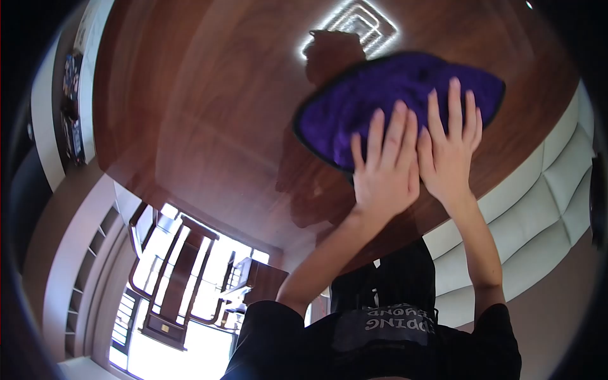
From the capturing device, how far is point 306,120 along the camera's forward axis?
0.230 m

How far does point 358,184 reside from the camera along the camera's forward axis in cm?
27.8

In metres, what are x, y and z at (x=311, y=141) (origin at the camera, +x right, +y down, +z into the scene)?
(0.004, -0.079, 0.250)

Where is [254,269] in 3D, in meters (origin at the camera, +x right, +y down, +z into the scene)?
(-0.257, 0.326, 0.862)

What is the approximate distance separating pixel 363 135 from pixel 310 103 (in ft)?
0.257

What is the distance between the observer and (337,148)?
0.243 m

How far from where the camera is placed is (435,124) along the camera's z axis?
0.197 m

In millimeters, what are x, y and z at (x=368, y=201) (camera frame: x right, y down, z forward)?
(87, 0, 275)

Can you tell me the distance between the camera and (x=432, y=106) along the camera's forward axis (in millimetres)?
185

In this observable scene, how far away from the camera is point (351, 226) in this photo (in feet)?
0.985

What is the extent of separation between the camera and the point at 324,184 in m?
0.308

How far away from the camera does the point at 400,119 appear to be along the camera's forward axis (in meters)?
0.203

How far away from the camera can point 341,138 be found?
0.221 m
